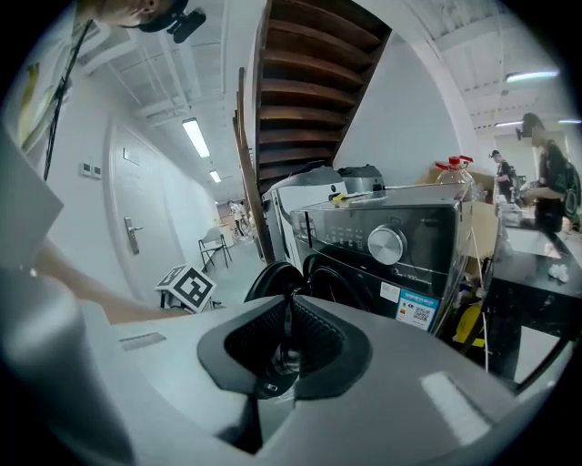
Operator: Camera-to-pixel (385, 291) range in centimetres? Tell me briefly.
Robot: 21 centimetres or so.
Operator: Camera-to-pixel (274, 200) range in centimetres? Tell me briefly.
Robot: 104 centimetres or so.
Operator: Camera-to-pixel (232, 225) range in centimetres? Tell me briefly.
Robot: 408 centimetres or so.
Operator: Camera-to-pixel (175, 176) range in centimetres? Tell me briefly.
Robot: 208 centimetres or so.
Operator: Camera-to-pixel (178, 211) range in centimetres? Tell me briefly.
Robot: 212 centimetres or so.
